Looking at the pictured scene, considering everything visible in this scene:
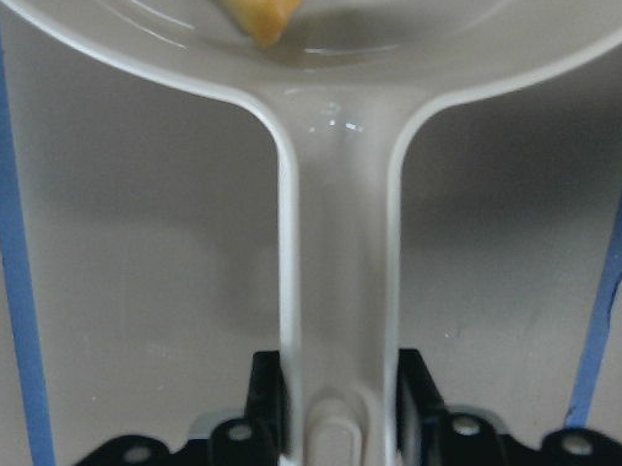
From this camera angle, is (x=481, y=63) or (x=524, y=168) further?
(x=524, y=168)

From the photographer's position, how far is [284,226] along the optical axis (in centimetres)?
14.9

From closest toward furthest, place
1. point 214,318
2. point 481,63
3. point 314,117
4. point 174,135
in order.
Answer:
1. point 314,117
2. point 481,63
3. point 174,135
4. point 214,318

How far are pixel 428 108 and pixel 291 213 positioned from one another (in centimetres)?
4.5

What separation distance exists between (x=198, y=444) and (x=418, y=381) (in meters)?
0.052

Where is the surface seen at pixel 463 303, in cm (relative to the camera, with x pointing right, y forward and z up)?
(6.2, 23.7, -2.9)

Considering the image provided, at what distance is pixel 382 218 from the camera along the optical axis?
150mm

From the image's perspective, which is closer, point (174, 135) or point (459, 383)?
point (174, 135)

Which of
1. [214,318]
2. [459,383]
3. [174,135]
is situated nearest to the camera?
[174,135]

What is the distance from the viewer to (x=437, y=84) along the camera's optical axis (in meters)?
0.160

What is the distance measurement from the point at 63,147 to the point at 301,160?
0.101 metres

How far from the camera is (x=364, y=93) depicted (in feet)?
0.502

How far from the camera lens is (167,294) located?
225 mm

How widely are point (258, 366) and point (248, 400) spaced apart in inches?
0.66

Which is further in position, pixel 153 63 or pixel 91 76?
pixel 91 76

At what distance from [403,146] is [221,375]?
0.136m

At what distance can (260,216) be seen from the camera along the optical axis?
217 mm

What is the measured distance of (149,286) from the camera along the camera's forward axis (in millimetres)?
223

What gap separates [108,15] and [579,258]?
0.646ft

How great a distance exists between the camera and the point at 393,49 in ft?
0.659

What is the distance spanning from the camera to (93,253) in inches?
8.52

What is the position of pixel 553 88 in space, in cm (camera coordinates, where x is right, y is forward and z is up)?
(8.8, 21.1, 5.2)

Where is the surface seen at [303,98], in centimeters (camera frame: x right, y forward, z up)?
(-0.2, 15.2, 3.5)
